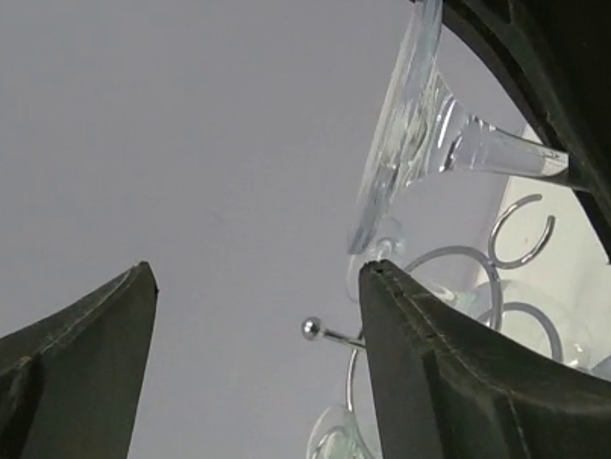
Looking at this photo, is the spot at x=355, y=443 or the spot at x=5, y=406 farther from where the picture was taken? the spot at x=355, y=443
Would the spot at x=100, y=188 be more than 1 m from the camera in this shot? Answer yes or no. no
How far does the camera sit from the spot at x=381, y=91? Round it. 0.68 m
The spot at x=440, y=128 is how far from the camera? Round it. 0.15 m
